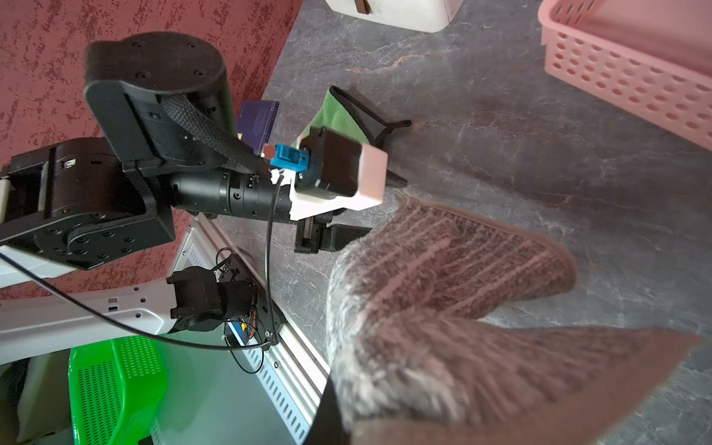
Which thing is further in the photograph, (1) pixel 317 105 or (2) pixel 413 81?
(1) pixel 317 105

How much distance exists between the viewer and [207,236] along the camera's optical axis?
616 millimetres

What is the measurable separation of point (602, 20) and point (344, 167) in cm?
34.7

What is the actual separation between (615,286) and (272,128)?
582 millimetres

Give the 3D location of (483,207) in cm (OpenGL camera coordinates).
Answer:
(16.2, 1.4, -30.7)

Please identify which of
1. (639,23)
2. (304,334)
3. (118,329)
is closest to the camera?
(639,23)

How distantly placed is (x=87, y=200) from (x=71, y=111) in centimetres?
46.3

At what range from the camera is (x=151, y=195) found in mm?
187

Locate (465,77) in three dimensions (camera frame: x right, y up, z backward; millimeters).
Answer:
(156, 181, -342)

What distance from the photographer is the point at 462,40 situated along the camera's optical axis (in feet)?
1.157

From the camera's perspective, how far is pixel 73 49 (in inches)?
16.58

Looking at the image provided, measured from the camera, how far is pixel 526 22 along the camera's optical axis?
0.312m

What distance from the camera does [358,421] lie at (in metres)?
0.062

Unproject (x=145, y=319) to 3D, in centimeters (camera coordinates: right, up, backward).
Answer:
(-27.3, -12.4, -33.1)

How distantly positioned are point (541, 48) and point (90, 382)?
3.717 feet

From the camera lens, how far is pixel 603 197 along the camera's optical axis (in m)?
0.251

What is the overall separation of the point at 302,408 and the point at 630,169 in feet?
1.655

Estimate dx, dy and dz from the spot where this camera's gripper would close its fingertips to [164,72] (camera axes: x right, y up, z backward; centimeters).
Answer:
(-11.0, 13.0, -5.0)

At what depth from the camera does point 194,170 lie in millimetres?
195

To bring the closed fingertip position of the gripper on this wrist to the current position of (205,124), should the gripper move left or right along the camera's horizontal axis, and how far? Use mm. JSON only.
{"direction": "left", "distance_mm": 95}

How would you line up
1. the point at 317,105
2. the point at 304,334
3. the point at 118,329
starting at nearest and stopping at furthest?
the point at 118,329, the point at 304,334, the point at 317,105

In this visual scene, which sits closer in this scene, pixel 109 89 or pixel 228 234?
pixel 109 89

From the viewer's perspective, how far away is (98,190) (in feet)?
0.569

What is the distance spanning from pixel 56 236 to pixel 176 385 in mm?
588

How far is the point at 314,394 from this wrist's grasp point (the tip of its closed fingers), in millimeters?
365

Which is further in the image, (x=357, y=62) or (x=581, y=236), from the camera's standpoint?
(x=357, y=62)

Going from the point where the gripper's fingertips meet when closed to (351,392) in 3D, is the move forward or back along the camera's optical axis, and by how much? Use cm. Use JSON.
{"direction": "back", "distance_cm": 2.7}
